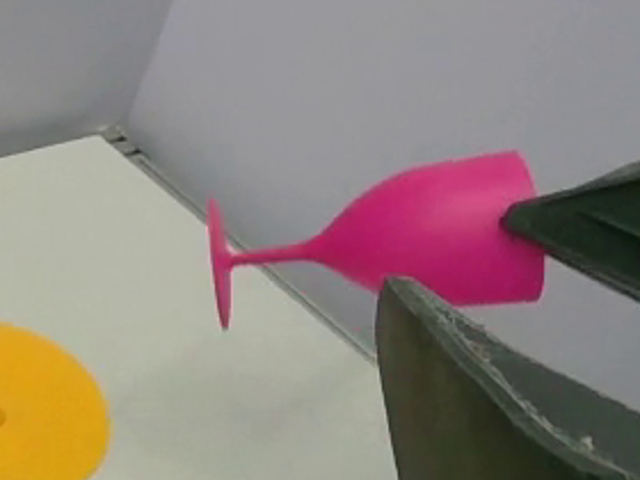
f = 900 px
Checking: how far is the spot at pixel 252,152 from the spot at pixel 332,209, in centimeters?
12.4 cm.

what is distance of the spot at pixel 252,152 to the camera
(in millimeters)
1073 mm.

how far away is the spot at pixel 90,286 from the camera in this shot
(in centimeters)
86.3 cm.

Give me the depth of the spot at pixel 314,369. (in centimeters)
92.1 cm.

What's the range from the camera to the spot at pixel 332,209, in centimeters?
103.5 cm.

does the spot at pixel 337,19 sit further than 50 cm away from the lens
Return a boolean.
True

